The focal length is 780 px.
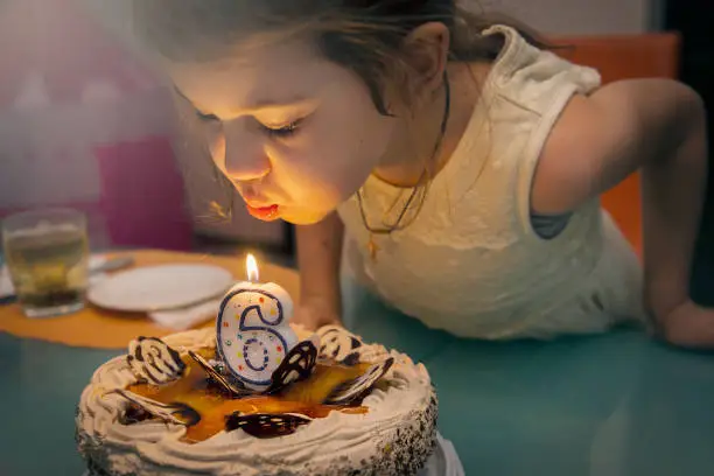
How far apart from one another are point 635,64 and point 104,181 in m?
0.58

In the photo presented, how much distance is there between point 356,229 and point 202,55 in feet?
1.43

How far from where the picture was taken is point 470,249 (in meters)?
0.85

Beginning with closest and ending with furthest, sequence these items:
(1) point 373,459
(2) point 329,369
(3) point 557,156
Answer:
(1) point 373,459 < (2) point 329,369 < (3) point 557,156

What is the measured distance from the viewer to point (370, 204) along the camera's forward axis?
894mm

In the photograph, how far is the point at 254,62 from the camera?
0.57 metres

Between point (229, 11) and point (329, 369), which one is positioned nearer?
point (229, 11)

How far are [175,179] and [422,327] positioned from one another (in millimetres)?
330

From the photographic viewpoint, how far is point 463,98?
0.81 metres

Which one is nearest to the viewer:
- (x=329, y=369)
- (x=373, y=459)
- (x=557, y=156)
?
(x=373, y=459)

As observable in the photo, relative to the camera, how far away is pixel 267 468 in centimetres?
49

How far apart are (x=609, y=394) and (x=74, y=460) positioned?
1.59 ft

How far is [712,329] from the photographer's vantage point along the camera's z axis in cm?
82

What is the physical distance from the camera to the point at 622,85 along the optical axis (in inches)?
31.9

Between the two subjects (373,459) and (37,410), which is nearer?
(373,459)

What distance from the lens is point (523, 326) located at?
900 mm

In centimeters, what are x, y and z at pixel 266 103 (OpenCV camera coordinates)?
(-7, -10, 59)

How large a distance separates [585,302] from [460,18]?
39cm

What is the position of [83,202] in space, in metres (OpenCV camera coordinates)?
(-0.29, -0.04, 0.82)

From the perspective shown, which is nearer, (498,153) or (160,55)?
(160,55)

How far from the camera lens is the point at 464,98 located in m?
0.81

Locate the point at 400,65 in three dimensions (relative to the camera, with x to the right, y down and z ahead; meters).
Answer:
(0.04, -0.15, 0.67)

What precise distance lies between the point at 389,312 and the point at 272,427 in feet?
1.41
